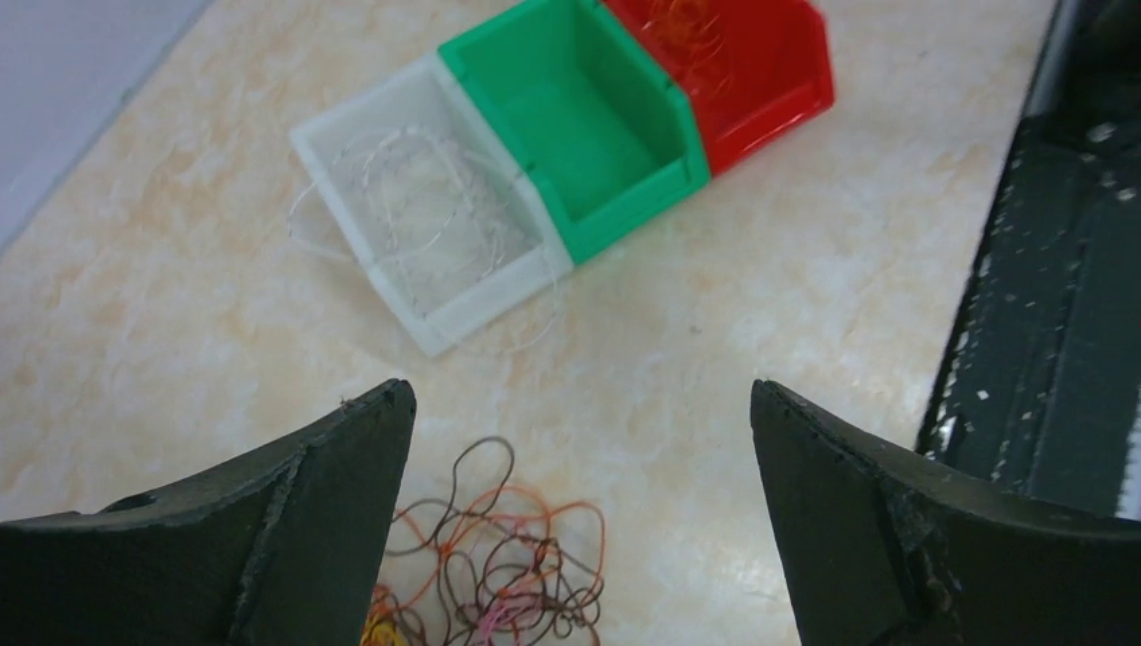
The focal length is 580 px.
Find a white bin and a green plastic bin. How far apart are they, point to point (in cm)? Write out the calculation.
White bin: at (433, 201), depth ≈ 46.1 cm
Green plastic bin: at (584, 108), depth ≈ 48.3 cm
Difference across the image ≈ 14.5 cm
Depth difference = 48.3 − 46.1 = 2.2 cm
Total distance = √(difference across the image² + depth difference²) = √(14.5² + 2.2²) = 14.7 cm
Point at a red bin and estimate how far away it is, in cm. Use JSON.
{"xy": [739, 50], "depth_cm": 47.5}
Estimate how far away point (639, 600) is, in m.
0.371
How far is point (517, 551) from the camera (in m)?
0.383
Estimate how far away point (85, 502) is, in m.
0.408
